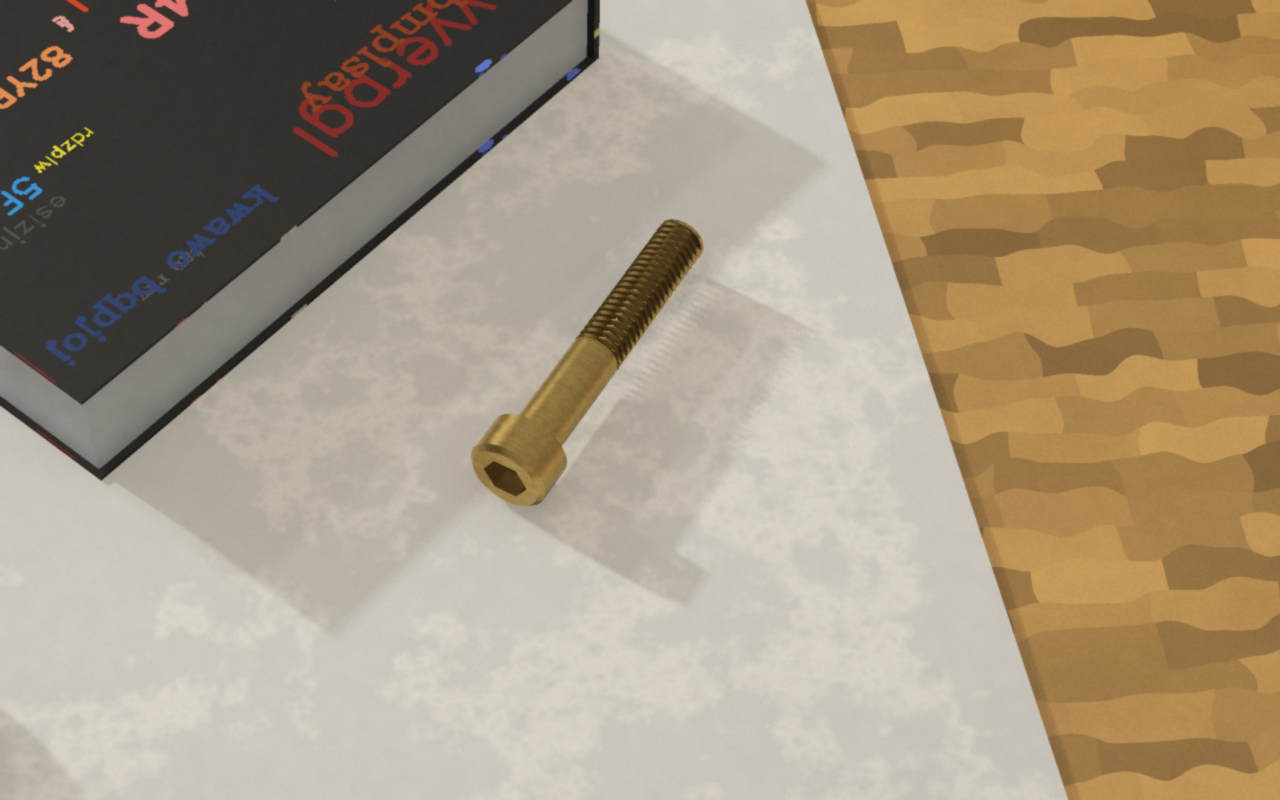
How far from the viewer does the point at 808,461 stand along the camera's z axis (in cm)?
53.2

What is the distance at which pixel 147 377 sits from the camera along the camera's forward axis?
520 millimetres

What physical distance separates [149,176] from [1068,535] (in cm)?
21.8

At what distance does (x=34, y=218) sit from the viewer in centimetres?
53.2

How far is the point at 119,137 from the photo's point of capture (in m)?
0.55

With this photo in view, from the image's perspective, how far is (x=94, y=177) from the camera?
1.770 feet

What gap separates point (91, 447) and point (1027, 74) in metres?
0.25

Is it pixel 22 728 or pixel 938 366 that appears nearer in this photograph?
pixel 22 728

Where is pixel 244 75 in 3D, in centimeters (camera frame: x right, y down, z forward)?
(-9.2, -7.5, 56.0)

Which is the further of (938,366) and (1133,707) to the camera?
(938,366)

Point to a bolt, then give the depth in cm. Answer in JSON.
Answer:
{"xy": [583, 372], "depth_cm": 52.7}

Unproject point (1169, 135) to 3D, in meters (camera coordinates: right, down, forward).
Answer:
(0.131, -0.066, 0.599)

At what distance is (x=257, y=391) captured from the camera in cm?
54.0

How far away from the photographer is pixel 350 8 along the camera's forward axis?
0.57m

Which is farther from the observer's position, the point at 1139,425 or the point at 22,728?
the point at 1139,425

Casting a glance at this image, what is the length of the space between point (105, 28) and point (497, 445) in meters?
0.15

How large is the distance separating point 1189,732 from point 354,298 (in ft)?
0.69

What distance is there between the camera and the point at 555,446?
1.685 ft
